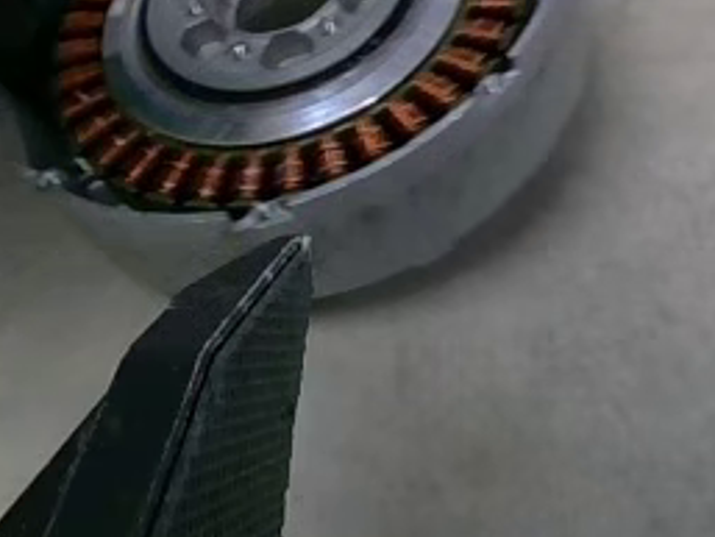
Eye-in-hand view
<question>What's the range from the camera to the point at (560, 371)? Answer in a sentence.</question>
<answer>The camera is separated from the point at (560, 371) by 147 mm.</answer>
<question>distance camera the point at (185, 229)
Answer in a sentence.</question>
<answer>In camera coordinates, the point at (185, 229) has a depth of 143 mm.</answer>
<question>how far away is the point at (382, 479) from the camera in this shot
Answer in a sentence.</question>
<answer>Seen from the camera, the point at (382, 479) lies at a depth of 140 mm.</answer>
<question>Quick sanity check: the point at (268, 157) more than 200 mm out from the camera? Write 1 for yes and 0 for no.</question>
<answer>0</answer>
